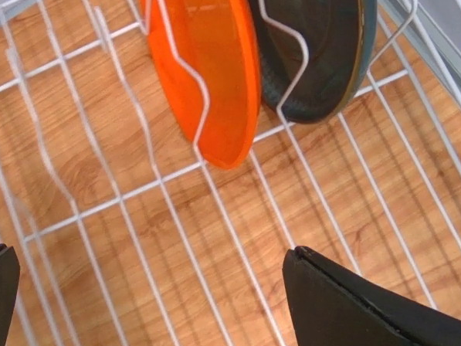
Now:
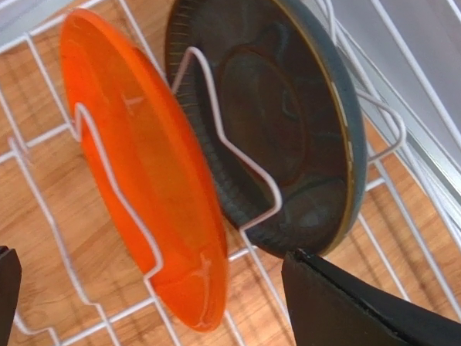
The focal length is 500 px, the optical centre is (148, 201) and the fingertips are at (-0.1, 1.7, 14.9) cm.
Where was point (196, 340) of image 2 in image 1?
[235, 209]
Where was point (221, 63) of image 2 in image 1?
out of view
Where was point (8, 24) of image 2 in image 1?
out of view
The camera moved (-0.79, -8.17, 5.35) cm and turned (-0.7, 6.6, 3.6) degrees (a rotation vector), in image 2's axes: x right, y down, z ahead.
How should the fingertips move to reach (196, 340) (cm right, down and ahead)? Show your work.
Same point in image 1: (235, 209)
Lens distortion: small
With the camera's turn undone = (235, 209) rotated by (0.7, -6.6, -3.6) degrees = (177, 199)
Parallax in y = 199 - 340 = -141 px
Pixels from centre = 199 - 201 = -2 px
Depth = (focal length * move down - pixels from centre * move ahead) / parallax = (500 * (-8.17) - (-2) * 5.35) / (-141) = (-4085 - (-10.7)) / (-141) = -4074.3 / (-141) = 28.9 cm
Right of the camera = (x - centre x) * depth / focal length = (196 - 148) * 28.9 / 500 = 2.8 cm
Down from the camera = (y - centre y) * depth / focal length = (340 - 201) * 28.9 / 500 = 8.0 cm
Offset = (right, down, depth) - fingertips = (2.8, 8.0, 28.9) - (-0.1, 1.7, 14.9) = (2.9, 6.3, 14.0) cm
Would closing now pinch that exact spot? no
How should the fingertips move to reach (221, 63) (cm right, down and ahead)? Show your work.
Same point in image 1: out of view, so can't triangulate
Estimated depth ≈ 23.1 cm
Right of the camera = (x - centre x) * depth / focal length = (221 - 148) * 23.1 / 500 = 3.4 cm
Down from the camera = (y - centre y) * depth / focal length = (63 - 201) * 23.1 / 500 = -6.4 cm
Offset = (right, down, depth) - fingertips = (3.4, -6.4, 23.1) - (-0.1, 1.7, 14.9) = (3.5, -8.1, 8.2) cm
Would closing now pinch that exact spot? no
